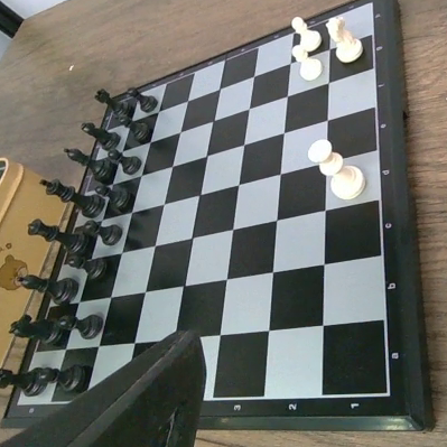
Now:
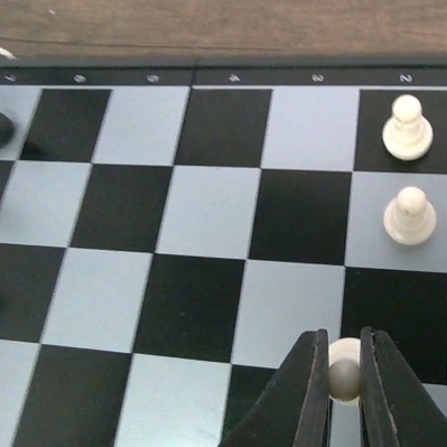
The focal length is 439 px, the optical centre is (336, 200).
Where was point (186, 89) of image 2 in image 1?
[224, 61]
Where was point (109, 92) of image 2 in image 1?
[193, 75]
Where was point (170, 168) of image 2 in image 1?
[219, 91]
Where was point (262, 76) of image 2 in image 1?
[254, 44]
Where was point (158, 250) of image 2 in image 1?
[215, 119]
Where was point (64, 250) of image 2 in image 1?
[179, 134]
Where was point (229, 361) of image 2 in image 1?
[243, 145]
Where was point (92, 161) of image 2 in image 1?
[188, 100]
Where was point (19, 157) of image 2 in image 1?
[159, 110]
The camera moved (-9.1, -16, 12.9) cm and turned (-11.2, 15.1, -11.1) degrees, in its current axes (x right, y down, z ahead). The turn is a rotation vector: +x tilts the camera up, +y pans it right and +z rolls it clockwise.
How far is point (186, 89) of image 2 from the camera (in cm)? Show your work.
Same point in image 1: (224, 61)
Lens distortion: small
Without the rotation = (224, 61) rotated by (11.2, -15.1, 11.1) degrees = (116, -100)
Disparity in y = -100 - 89 = -189 px
Pixels from centre = -100 - 200 = -300 px
Depth = (focal length * move down - pixels from centre * move ahead) / disparity = (439 * (-16) - (-300) * 12.9) / (-189) = (-7024 - (-3870)) / (-189) = -3154 / (-189) = 16.7 cm
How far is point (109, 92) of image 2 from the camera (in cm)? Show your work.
Same point in image 1: (193, 75)
Lens distortion: small
Without the rotation = (193, 75) rotated by (11.2, -15.1, 11.1) degrees = (73, -95)
Disparity in y = -95 - 92 = -187 px
Pixels from centre = -95 - 200 = -295 px
Depth = (focal length * move down - pixels from centre * move ahead) / disparity = (439 * (-16) - (-295) * 12.9) / (-187) = (-7024 - (-3805.5)) / (-187) = -3218.5 / (-187) = 17.2 cm
